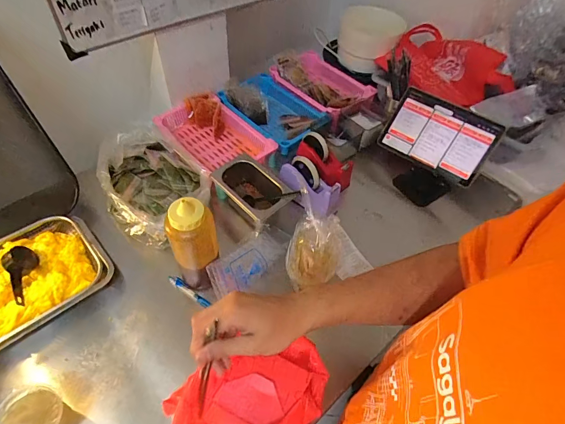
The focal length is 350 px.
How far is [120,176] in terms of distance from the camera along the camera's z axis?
0.77 m

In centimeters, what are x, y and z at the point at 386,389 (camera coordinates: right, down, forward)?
(10.0, 17.1, 33.4)

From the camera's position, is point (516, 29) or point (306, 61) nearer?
point (516, 29)

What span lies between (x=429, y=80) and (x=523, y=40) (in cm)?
22.1

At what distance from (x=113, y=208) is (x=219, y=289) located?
0.28 meters

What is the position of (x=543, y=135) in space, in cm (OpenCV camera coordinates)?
(63.3, -18.5, 84.0)

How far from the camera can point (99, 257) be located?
2.264 feet

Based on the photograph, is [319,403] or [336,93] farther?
[336,93]

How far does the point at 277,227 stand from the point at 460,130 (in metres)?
0.48

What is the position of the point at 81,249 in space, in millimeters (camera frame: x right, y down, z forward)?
(-405, 76, 697)

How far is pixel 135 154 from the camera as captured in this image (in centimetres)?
80.1

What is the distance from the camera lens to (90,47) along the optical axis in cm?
68.5

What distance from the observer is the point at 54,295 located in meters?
0.62

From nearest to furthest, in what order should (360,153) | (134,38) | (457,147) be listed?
(134,38) → (457,147) → (360,153)

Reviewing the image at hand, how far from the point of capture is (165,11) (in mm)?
744

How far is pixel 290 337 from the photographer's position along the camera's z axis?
378 mm

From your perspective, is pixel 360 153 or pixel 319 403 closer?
pixel 319 403

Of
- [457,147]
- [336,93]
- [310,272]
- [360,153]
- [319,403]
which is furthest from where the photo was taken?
[336,93]

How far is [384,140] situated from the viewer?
90.2 centimetres

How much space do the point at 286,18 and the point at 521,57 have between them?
2.250 ft

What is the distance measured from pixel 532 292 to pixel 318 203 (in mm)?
572

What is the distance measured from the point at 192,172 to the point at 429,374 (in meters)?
0.66

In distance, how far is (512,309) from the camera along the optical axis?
0.734ft
